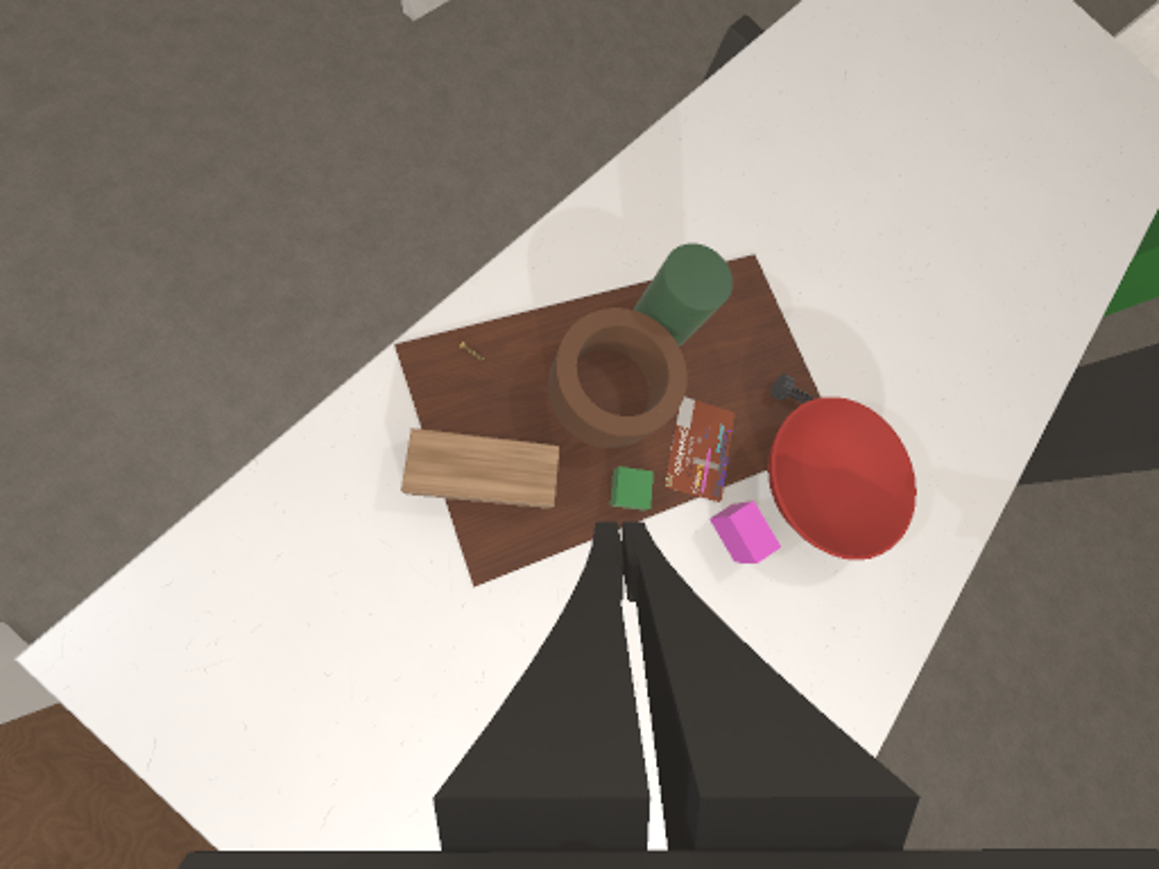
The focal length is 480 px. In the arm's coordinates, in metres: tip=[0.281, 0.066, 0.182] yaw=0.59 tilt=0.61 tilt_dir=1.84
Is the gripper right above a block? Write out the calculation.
Block: at (481, 469)
Spot straight below the gripper: (528, 544)
Gap right in the picture ≈ -0.039 m
Gap up in the picture ≈ 0.055 m
Picture right, in the arm's axes = (cos(yaw), sin(yaw)) = (cos(0.59), sin(0.59)) = (0.831, 0.556)
Picture up, in the arm's axes = (-sin(yaw), cos(yaw)) = (-0.556, 0.831)
Move = gap right × picture right + gap up × picture up = -0.039 × (0.831, 0.556) + 0.055 × (-0.556, 0.831) = (-0.063, 0.024) m
Target = tip + move = (0.281, 0.066) + (-0.063, 0.024) = (0.218, 0.090) m
Length of the move = √((-0.063)² + 0.024²) = 0.067 m
Lined up (within 0.02 m)? 0.067 ≥ 0.02, so no
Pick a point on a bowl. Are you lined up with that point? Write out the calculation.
Bowl: at (843, 478)
Spot straight below the gripper: (528, 544)
Gap right in the picture ≈ 0.293 m
Gap up in the picture ≈ 0.057 m
Picture right, in the arm's axes = (cos(yaw), sin(yaw)) = (cos(0.59), sin(0.59)) = (0.831, 0.556)
Picture up, in the arm's axes = (-sin(yaw), cos(yaw)) = (-0.556, 0.831)
Move = gap right × picture right + gap up × picture up = 0.293 × (0.831, 0.556) + 0.057 × (-0.556, 0.831) = (0.212, 0.210) m
Target = tip + move = (0.281, 0.066) + (0.212, 0.210) = (0.493, 0.276) m
Length of the move = √(0.212² + 0.210²) = 0.298 m
Lined up (within 0.02 m)? 0.298 ≥ 0.02, so no
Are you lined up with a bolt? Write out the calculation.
Bolt: at (786, 388)
Spot straight below the gripper: (528, 544)
Gap right in the picture ≈ 0.231 m
Gap up in the picture ≈ 0.137 m
Picture right, in the arm's axes = (cos(yaw), sin(yaw)) = (cos(0.59), sin(0.59)) = (0.831, 0.556)
Picture up, in the arm's axes = (-sin(yaw), cos(yaw)) = (-0.556, 0.831)
Move = gap right × picture right + gap up × picture up = 0.231 × (0.831, 0.556) + 0.137 × (-0.556, 0.831) = (0.116, 0.242) m
Target = tip + move = (0.281, 0.066) + (0.116, 0.242) = (0.397, 0.308) m
Length of the move = √(0.116² + 0.242²) = 0.268 m
Lined up (within 0.02 m)? 0.268 ≥ 0.02, so no
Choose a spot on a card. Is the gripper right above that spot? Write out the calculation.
Card: at (700, 449)
Spot straight below the gripper: (528, 544)
Gap right in the picture ≈ 0.153 m
Gap up in the picture ≈ 0.082 m
Picture right, in the arm's axes = (cos(yaw), sin(yaw)) = (cos(0.59), sin(0.59)) = (0.831, 0.556)
Picture up, in the arm's axes = (-sin(yaw), cos(yaw)) = (-0.556, 0.831)
Move = gap right × picture right + gap up × picture up = 0.153 × (0.831, 0.556) + 0.082 × (-0.556, 0.831) = (0.082, 0.153) m
Target = tip + move = (0.281, 0.066) + (0.082, 0.153) = (0.363, 0.219) m
Length of the move = √(0.082² + 0.153²) = 0.174 m
Lined up (within 0.02 m)? 0.174 ≥ 0.02, so no
